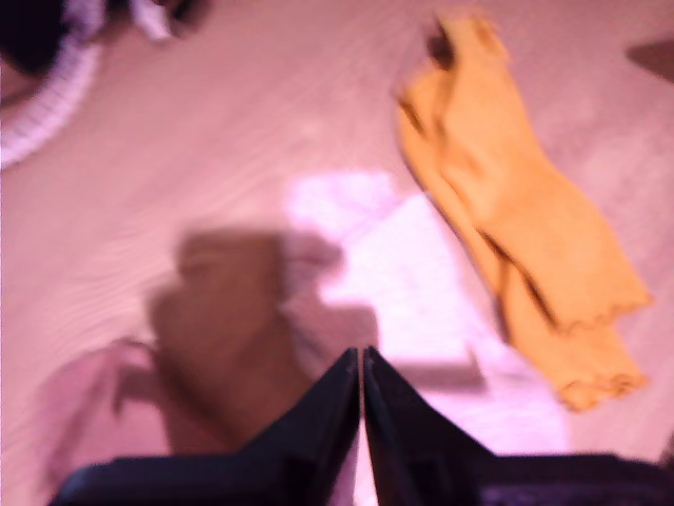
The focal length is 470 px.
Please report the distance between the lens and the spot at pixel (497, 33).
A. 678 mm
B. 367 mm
B.
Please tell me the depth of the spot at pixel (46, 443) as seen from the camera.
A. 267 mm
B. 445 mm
A.
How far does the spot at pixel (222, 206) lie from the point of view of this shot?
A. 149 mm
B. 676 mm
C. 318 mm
C.
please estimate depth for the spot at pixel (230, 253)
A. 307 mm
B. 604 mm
A.
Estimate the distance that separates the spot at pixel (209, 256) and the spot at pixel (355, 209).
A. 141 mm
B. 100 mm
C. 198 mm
B.
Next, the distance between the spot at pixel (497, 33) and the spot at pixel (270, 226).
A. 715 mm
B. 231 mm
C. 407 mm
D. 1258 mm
B.
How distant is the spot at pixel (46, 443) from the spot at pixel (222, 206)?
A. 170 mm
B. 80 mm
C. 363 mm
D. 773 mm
A.
